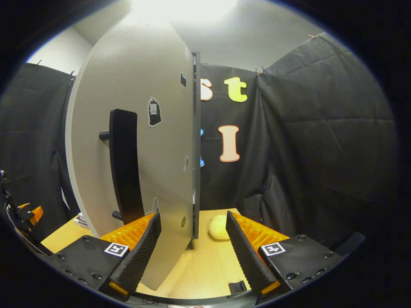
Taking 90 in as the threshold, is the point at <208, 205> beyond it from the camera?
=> No
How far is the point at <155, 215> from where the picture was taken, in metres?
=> 0.132
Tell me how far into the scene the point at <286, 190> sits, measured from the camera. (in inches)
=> 31.1
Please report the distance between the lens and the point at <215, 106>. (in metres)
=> 0.965
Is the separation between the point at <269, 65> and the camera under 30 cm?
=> No
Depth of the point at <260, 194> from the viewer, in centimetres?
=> 100.6
